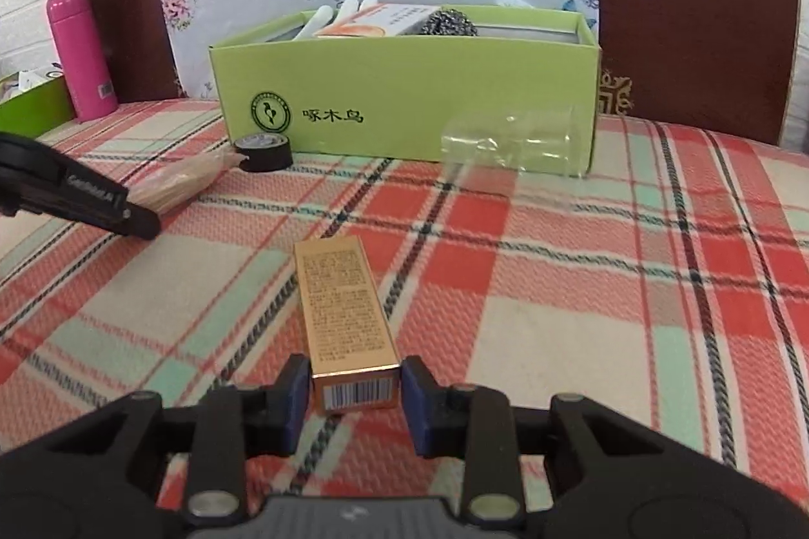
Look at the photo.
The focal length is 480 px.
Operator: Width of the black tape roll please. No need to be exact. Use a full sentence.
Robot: The true width of the black tape roll is 0.03 meters.
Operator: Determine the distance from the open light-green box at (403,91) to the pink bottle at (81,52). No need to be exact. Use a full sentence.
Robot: In the real scene, the open light-green box and the pink bottle are separated by 0.49 meters, point to point.
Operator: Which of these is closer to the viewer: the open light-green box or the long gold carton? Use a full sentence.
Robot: Out of the open light-green box and the long gold carton, closest to the camera is the long gold carton.
